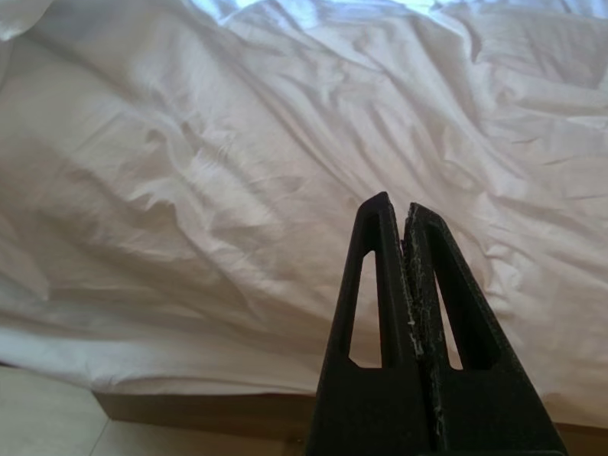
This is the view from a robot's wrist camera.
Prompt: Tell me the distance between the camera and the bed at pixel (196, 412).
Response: About 77.9 cm

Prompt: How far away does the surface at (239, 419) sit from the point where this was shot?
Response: About 76.9 cm

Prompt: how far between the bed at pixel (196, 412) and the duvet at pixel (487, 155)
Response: About 59.6 cm

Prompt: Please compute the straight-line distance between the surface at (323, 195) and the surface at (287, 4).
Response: About 37.8 cm

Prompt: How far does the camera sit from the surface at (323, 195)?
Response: About 38.4 cm

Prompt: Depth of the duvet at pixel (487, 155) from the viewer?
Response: About 40.7 cm

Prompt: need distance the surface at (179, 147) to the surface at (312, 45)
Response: About 20.1 cm

